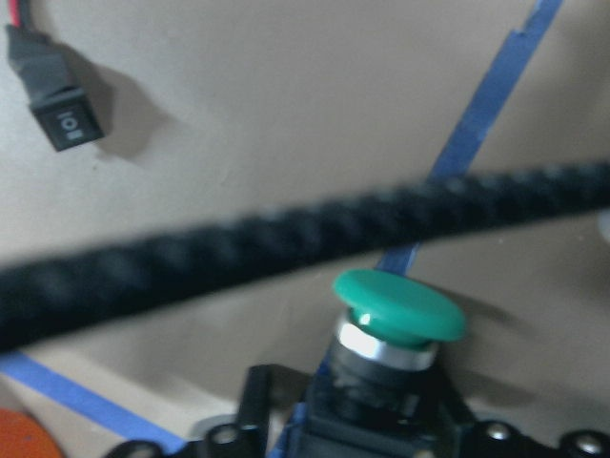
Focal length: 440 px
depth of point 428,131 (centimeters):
14.3
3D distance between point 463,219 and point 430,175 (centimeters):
1.8
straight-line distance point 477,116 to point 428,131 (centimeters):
1.6
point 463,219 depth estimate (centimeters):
14.4
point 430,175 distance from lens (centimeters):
14.4
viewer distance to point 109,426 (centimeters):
15.6
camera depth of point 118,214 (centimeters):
14.8
